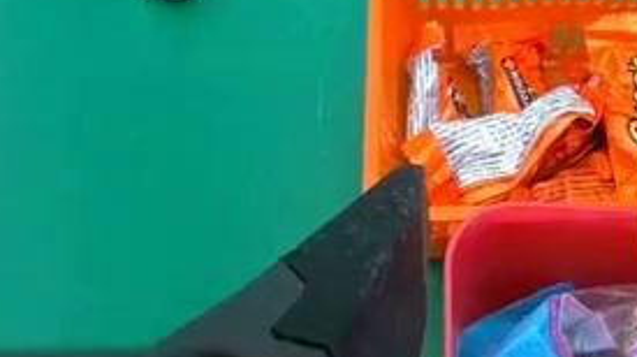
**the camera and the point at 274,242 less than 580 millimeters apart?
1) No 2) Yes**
2

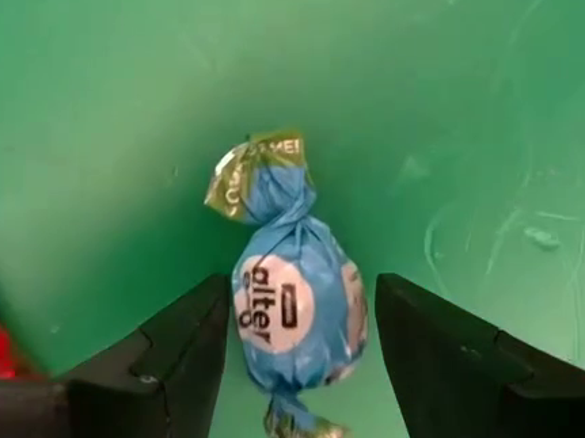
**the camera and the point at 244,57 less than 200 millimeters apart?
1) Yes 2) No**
1

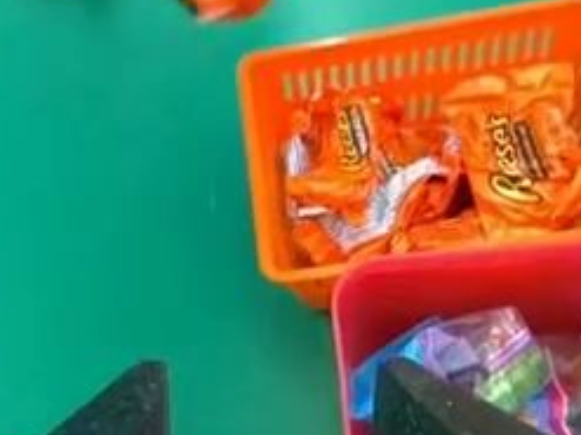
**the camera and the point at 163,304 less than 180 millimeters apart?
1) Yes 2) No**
2

